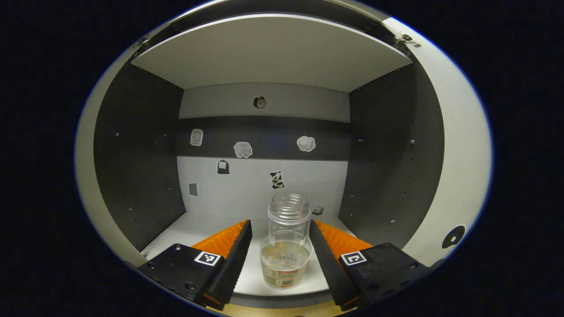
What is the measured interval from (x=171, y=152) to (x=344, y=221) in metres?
0.53

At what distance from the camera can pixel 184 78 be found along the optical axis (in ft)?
0.77

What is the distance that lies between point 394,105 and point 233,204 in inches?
18.17

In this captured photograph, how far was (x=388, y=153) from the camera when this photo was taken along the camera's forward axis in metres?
0.21

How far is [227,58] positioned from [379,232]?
19.08 inches

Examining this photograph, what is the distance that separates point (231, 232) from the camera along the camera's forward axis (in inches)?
4.60

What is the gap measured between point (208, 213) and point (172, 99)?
38.8cm

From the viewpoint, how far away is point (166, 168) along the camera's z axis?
0.898ft

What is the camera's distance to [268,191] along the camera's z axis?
359mm

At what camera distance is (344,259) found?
0.06 m

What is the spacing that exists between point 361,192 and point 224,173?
347 millimetres

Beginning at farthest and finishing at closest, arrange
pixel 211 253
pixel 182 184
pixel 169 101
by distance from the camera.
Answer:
pixel 182 184, pixel 169 101, pixel 211 253

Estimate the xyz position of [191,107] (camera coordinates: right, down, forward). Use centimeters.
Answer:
(-25.3, -16.8, 31.0)

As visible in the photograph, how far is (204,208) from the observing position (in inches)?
14.10

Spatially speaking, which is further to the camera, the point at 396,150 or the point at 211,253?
the point at 396,150

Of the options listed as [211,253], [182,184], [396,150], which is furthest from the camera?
[182,184]

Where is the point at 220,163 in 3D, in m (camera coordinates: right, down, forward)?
(-0.159, 0.011, 0.341)

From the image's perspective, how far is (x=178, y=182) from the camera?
0.33m

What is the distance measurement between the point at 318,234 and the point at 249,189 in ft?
0.88

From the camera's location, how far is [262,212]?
0.37 m

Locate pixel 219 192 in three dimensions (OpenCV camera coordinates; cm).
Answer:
(-17.2, 10.1, 35.3)

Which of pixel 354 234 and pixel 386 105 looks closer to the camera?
pixel 386 105
